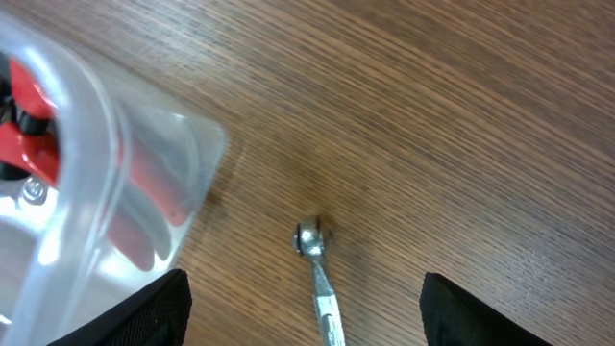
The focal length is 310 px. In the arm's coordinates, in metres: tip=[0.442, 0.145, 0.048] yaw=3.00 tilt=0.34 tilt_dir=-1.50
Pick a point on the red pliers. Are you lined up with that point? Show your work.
Red pliers: pixel (24, 96)
Where the gripper would land: (313, 231)
Error right in the image ≈ -0.123 m
Error up in the image ≈ 0.062 m
Image right, in the arm's axes = (cos(yaw), sin(yaw)) = (cos(3.00), sin(3.00)) = (-0.990, 0.141)
Image up, in the arm's axes = (-sin(yaw), cos(yaw)) = (-0.141, -0.990)
Move = error right × image right + error up × image up = -0.123 × (-0.990, 0.141) + 0.062 × (-0.141, -0.990) = (0.113, -0.079) m
Goal = tip + move = (0.442, 0.145) + (0.113, -0.079) = (0.555, 0.066) m
Length of the move = √(0.113² + (-0.079)²) = 0.138 m
Lined up (within 0.02 m)? 0.138 ≥ 0.02, so no
